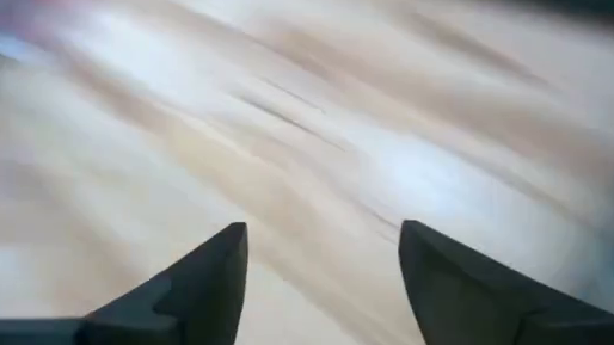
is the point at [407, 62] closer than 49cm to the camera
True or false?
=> True
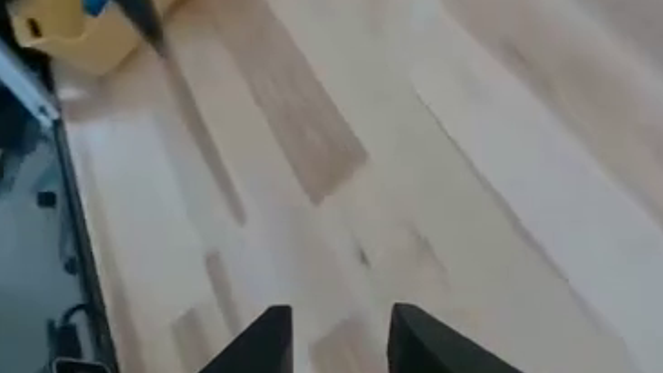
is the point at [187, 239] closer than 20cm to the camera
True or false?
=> False
